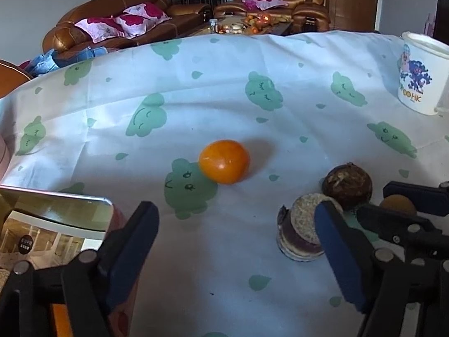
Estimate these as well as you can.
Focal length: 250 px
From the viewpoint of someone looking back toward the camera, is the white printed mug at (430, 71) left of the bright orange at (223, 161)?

yes

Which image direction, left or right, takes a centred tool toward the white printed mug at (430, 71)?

right

